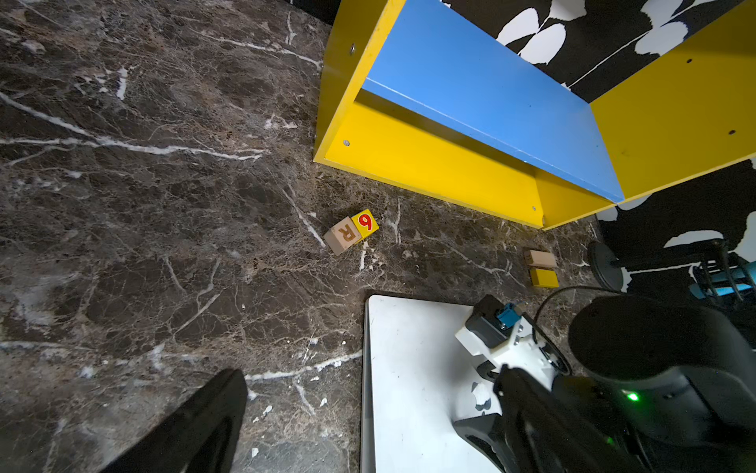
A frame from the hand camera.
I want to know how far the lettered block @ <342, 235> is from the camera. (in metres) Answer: About 0.312 m
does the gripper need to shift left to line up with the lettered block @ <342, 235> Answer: Yes
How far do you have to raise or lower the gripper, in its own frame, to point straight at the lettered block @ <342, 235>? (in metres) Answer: Down 0.058 m
